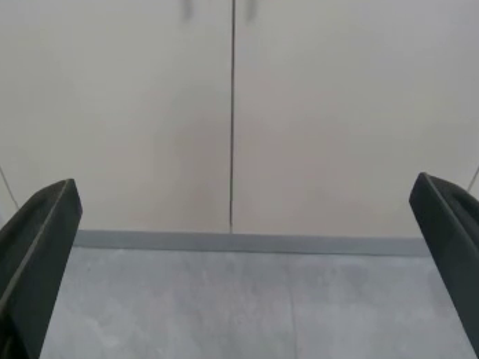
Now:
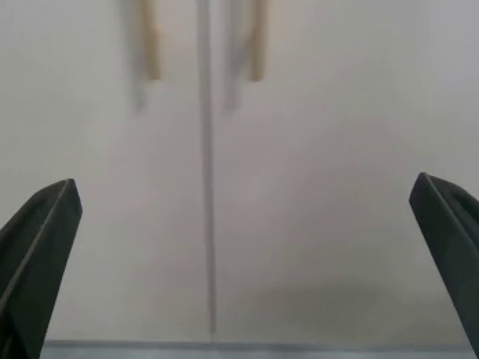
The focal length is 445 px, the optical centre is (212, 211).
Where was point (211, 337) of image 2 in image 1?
[229, 230]
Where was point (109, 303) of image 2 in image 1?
[151, 188]
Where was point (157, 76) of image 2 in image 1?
out of view
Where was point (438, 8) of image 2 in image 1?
out of view
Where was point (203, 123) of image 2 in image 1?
[230, 26]
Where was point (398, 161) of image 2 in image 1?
[366, 60]
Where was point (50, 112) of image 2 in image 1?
[128, 15]
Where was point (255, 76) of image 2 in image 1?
out of view
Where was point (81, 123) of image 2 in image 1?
[148, 24]
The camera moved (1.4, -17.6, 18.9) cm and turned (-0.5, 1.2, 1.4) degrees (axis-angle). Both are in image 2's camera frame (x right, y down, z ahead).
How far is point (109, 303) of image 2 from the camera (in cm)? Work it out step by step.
Match in image 1: (151, 188)
Lens distortion: small
Without the rotation = (151, 188) rotated by (0.5, -1.2, -1.4) degrees = (141, 186)
Parallax in y = 186 - 303 = -117 px
Pixels from centre = 186 - 211 = -25 px
Depth = (focal length × move down - pixels from centre × move ahead) / parallax = (445 × (-17.6) - (-25) × 18.9) / (-117) = (-7832 - (-472.5)) / (-117) = -7359.5 / (-117) = 62.9 cm
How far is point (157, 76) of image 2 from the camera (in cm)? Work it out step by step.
Match in image 1: out of view, so can't triangulate
Estimated depth ≈ 35.8 cm
